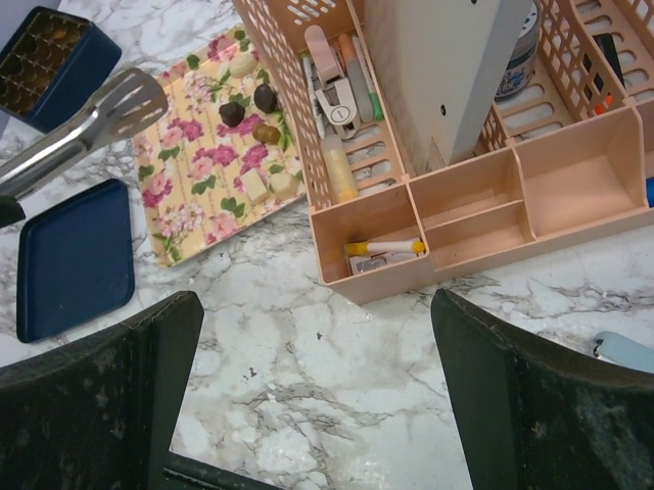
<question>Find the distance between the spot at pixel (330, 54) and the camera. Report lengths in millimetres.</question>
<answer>Approx. 442 mm</answer>
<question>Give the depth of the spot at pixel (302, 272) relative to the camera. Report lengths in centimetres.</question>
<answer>Approx. 41.5 cm</answer>
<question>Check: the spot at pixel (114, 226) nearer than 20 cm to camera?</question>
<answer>No</answer>
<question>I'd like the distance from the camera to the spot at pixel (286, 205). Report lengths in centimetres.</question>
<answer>Approx. 43.1 cm</answer>
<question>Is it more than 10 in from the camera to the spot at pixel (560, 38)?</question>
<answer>Yes</answer>
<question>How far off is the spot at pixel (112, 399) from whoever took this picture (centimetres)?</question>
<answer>Approx. 9.0 cm</answer>
